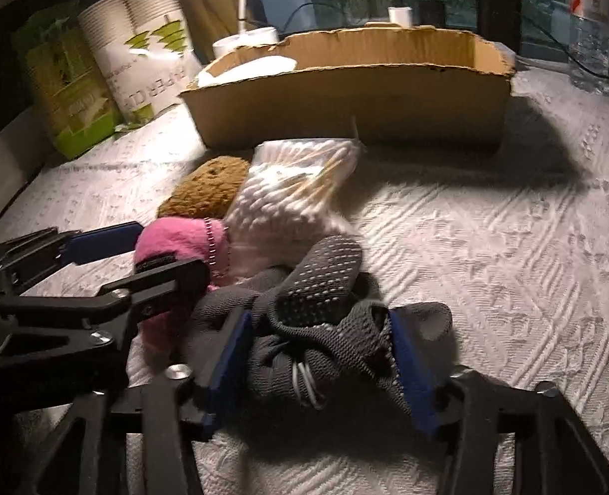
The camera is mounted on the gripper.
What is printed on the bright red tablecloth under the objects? The tablecloth isn't red; it is whitish with a textured pattern.
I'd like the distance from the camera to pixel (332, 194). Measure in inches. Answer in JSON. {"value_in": 6.6}
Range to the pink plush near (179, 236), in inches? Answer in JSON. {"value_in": 6.0}
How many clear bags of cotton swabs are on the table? One bag
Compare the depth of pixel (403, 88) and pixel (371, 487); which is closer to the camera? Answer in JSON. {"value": "pixel (371, 487)"}
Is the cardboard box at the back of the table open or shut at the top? The cardboard box is open at the top.
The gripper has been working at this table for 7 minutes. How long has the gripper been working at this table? 7 minutes
